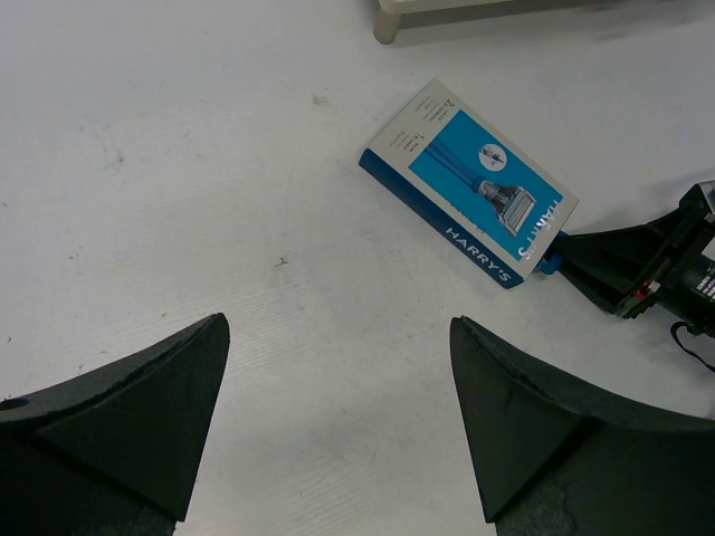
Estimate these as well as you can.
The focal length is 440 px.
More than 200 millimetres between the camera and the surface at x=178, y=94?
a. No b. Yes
b. Yes
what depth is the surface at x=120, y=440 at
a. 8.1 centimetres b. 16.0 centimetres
a. 8.1 centimetres
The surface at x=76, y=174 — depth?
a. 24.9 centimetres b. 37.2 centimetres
b. 37.2 centimetres
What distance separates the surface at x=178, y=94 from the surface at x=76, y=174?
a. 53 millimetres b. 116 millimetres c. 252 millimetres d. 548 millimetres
b. 116 millimetres
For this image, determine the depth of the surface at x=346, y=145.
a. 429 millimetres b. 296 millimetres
a. 429 millimetres
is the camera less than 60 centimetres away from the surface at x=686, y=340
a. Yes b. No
a. Yes
